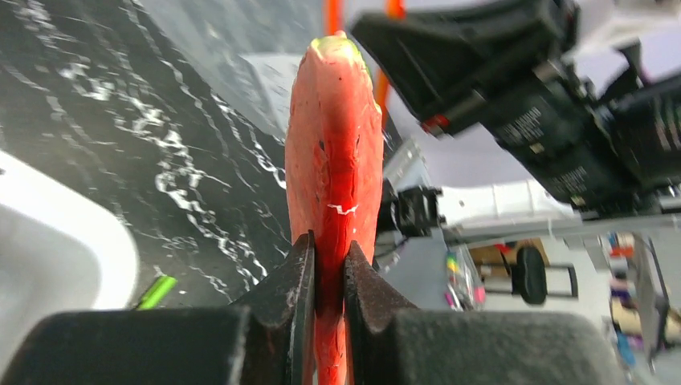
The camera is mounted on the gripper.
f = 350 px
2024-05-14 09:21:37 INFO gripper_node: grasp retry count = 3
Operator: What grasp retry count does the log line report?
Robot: The log line reports a grasp retry count of 3.
Operator: Looking at this photo, what's the depth of the watermelon slice located at (332,144)? (Unit: inches)
Robot: 3.9 inches
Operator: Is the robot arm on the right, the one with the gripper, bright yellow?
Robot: No, it's black and white.
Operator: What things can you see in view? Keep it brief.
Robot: Red fruit-like piece, gripper fingers, dark marbled surface, white dish, small green object, robot arm, chair.
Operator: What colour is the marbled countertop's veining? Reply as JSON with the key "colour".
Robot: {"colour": "white"}
